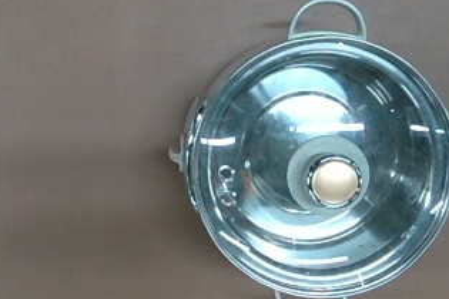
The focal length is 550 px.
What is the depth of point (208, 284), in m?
0.650
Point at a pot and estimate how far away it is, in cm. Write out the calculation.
Location: (317, 158)
Edge pixels: (235, 63), (408, 265)
Size in the image = √((408 - 235)² + (265 - 63)²) = 266 px
Physical size ≈ 25.0 cm
Depth = focal length · physical size / size in the image = 550 · 25.0 / 266 = 51.7 cm
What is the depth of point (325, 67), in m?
0.535
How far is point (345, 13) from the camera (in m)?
0.616
